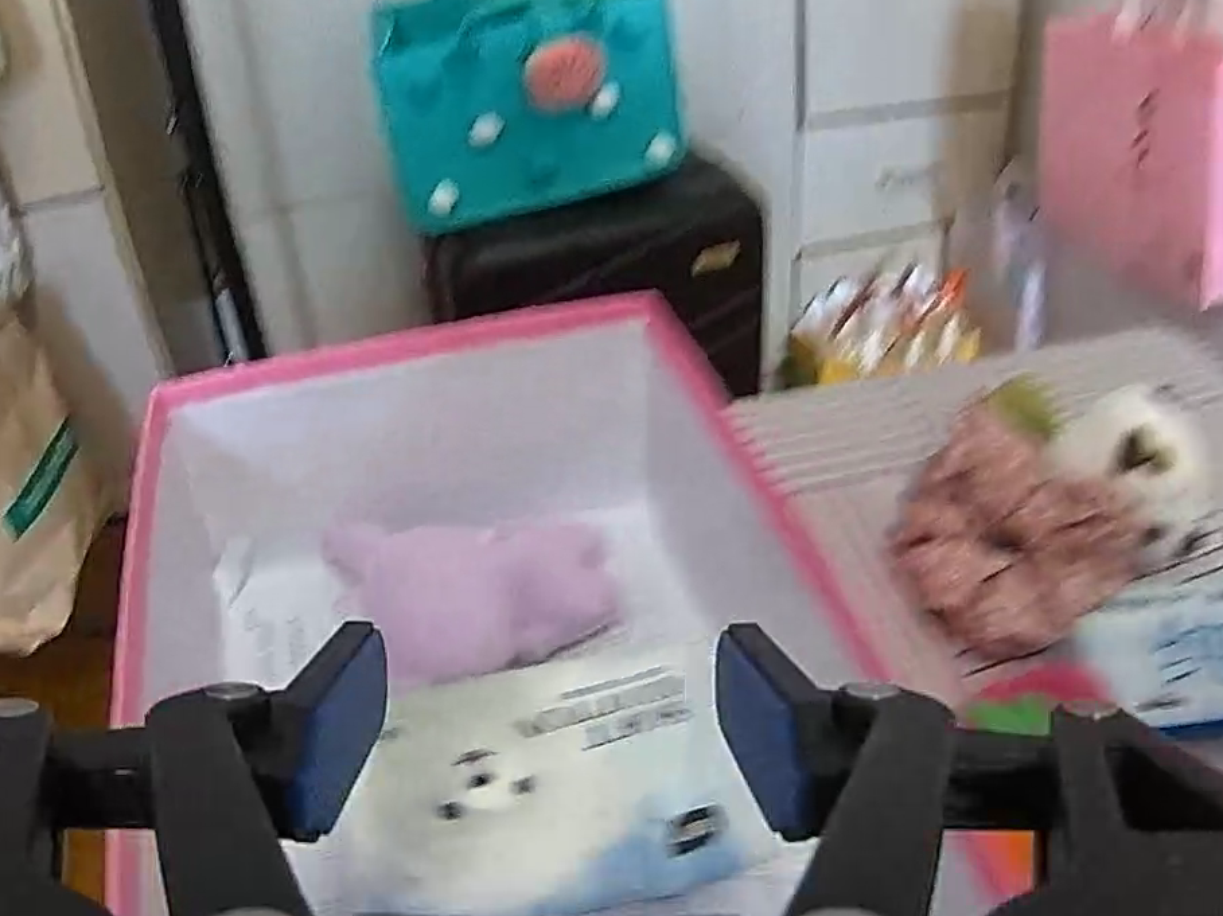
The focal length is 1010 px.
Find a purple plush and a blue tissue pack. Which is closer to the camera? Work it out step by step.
Purple plush: at (475, 579), depth ≈ 38.3 cm
Blue tissue pack: at (1202, 659), depth ≈ 34.2 cm
Comparison: 34.2 < 38.3
Closer to the camera: blue tissue pack
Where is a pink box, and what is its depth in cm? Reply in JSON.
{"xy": [401, 357], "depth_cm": 39.2}
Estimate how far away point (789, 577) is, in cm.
30.0
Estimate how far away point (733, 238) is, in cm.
103.3
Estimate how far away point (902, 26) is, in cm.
116.8
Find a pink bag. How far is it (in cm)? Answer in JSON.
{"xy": [1148, 162], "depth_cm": 91.8}
